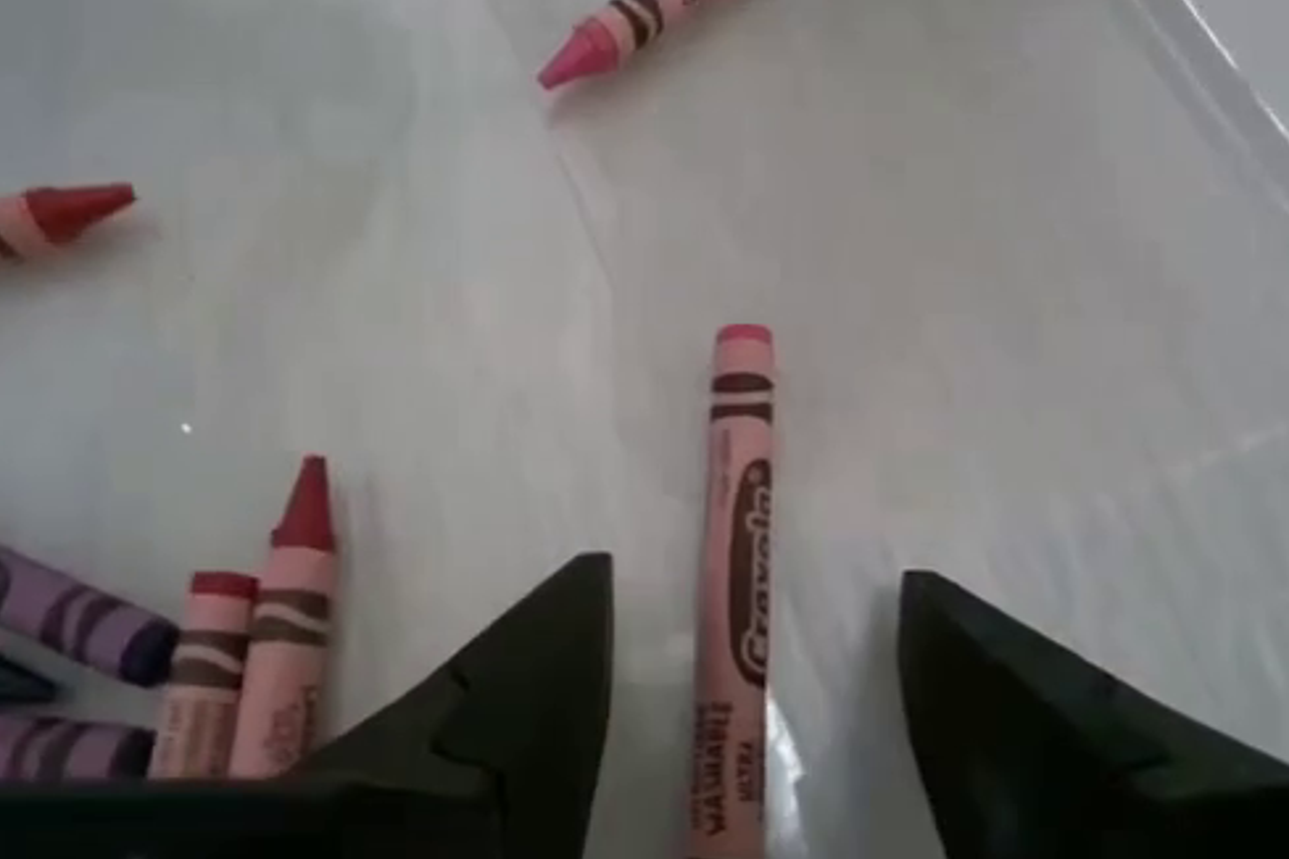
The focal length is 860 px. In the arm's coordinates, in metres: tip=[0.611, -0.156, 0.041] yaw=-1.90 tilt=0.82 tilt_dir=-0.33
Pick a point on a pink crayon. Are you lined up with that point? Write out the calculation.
Pink crayon: at (731, 644)
Going straight down, the gripper lands at: (747, 607)
Offset right in the image ≈ -0.003 m
Offset up in the image ≈ -0.006 m
Image right, in the arm's axes = (cos(yaw), sin(yaw)) = (cos(-1.90), sin(-1.90)) = (-0.323, -0.946)
Image up, in the arm's axes = (-sin(yaw), cos(yaw)) = (0.946, -0.323)
Move = offset right × image right + offset up × image up = -0.003 × (-0.323, -0.946) + (-0.006) × (0.946, -0.323) = (-0.005, 0.005) m
Target = tip + move = (0.611, -0.156) + (-0.005, 0.005) = (0.606, -0.151) m
Distance to move = √((-0.005)² + 0.005²) = 0.007 m
Lined up (within 0.02 m)? 0.007 < 0.02, so yes
